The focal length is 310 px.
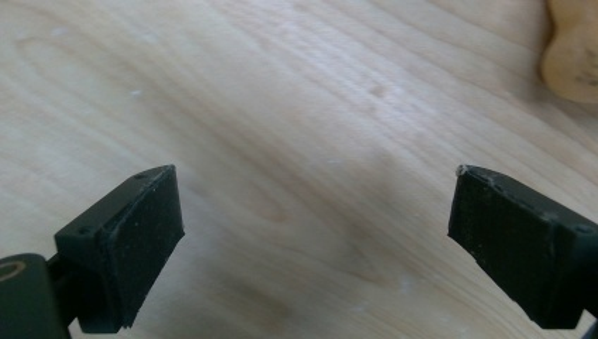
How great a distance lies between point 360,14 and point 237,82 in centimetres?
4.9

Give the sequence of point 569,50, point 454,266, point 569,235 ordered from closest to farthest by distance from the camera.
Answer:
point 569,235, point 569,50, point 454,266

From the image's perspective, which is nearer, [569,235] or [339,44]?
[569,235]

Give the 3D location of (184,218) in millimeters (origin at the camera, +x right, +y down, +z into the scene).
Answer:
(-42, 18, 113)

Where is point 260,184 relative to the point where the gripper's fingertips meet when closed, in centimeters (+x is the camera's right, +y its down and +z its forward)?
(-2.3, -0.1, 0.1)

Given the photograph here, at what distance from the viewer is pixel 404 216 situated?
121mm

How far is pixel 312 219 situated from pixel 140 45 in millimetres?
85

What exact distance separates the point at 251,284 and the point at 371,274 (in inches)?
1.90

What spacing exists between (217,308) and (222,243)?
0.027m

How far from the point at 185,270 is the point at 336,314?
6.3 centimetres

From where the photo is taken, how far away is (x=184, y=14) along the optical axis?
0.101 meters

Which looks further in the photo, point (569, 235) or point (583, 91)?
point (583, 91)

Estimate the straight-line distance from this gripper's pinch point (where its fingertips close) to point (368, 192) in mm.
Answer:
19

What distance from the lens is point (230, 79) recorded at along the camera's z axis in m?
0.106

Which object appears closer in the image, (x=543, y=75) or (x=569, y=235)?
(x=569, y=235)

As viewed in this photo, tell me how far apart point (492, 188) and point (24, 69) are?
14.4cm

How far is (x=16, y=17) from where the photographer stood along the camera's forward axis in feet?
0.317

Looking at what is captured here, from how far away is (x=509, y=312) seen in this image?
0.441 ft

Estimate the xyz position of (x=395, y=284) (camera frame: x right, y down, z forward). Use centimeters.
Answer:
(4.0, 4.8, 12.6)

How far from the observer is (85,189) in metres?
0.108

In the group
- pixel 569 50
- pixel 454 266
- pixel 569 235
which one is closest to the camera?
pixel 569 235

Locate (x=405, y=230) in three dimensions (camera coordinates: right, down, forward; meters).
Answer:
(0.043, 0.025, 0.123)

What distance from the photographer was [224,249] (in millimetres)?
116

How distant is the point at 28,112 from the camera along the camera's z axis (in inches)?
4.01

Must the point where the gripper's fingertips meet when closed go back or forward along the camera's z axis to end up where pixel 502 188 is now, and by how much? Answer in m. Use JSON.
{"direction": "back", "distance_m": 0.039}

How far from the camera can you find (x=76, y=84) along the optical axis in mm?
102

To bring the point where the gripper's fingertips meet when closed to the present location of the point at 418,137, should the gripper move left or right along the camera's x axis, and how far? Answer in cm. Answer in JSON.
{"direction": "right", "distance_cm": 3.7}
